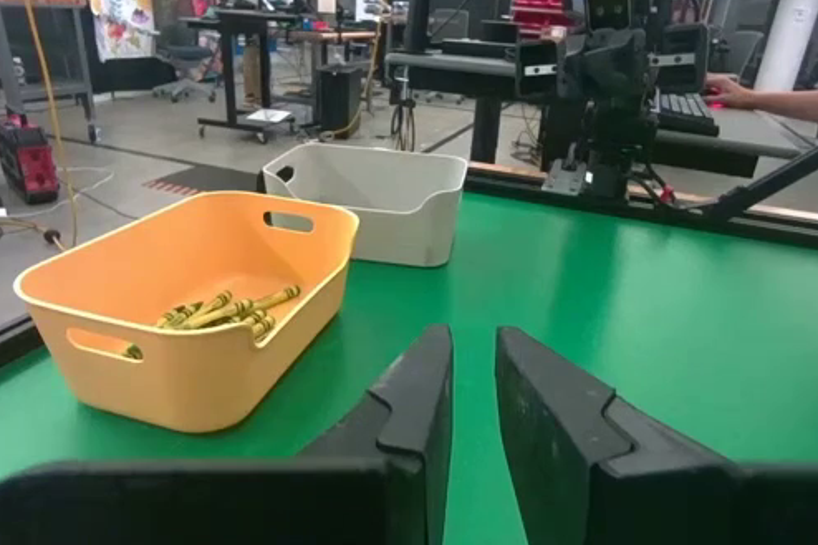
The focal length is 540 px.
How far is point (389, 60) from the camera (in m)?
1.108
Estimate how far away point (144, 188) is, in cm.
314.6
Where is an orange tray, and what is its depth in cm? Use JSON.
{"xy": [202, 249], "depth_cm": 44.4}
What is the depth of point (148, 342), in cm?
26.2
